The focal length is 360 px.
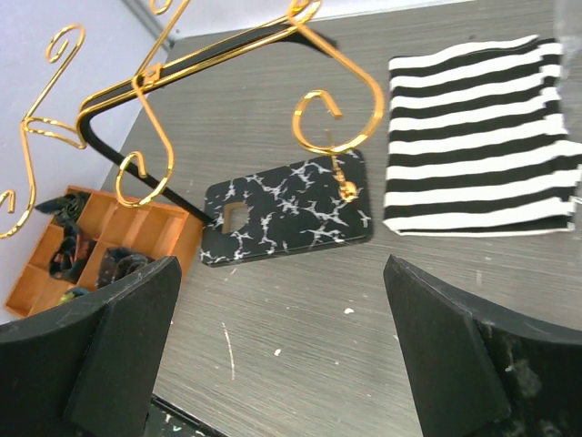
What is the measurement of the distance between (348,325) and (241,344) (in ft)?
0.494

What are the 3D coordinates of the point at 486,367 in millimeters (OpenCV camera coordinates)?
(43, 31, 76)

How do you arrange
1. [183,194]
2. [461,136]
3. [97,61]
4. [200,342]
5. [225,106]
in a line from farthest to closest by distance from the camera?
[97,61] > [225,106] > [183,194] > [200,342] > [461,136]

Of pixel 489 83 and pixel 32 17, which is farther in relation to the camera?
pixel 32 17

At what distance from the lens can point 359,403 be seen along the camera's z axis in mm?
397

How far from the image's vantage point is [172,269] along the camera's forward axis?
14.2cm

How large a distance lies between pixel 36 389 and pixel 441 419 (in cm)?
9.7

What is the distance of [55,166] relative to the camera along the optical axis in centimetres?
72.3

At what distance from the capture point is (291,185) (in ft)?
1.738

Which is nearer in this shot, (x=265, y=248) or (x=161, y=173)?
(x=265, y=248)

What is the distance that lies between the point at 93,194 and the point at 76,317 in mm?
679

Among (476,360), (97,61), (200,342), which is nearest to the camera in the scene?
(476,360)

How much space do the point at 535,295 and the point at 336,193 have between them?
255mm

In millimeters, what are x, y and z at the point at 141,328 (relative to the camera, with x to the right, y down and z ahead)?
(-45, 33, 111)

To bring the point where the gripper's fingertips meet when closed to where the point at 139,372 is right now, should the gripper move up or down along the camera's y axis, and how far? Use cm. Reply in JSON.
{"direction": "down", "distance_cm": 2.9}

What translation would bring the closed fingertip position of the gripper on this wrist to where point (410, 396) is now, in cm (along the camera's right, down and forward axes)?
(13.6, 16.8, 23.0)

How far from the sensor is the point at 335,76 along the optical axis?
60.5cm

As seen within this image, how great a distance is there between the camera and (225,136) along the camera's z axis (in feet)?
2.167

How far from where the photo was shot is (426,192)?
0.449 m

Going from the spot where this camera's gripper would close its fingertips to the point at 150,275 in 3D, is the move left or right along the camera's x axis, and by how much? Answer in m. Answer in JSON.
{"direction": "left", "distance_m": 0.044}

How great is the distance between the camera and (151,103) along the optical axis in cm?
80.5

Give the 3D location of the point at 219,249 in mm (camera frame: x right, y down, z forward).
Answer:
(-100, 41, 538)

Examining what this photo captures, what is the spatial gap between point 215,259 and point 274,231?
0.100 meters

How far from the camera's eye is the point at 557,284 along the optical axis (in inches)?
14.36

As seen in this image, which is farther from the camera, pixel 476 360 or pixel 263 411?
pixel 263 411

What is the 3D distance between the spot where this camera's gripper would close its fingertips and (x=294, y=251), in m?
0.346

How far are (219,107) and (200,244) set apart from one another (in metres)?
0.285
